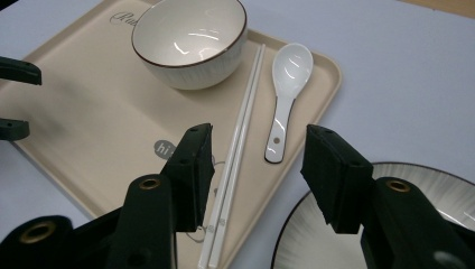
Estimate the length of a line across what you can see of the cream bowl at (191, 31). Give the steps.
Actual span ≈ 10.9 cm
Edge pixels: (132, 44), (242, 44)
Span in the image = 242 − 132 = 110 px
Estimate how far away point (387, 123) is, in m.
0.236
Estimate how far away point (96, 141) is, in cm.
26.1
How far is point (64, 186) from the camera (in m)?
0.231
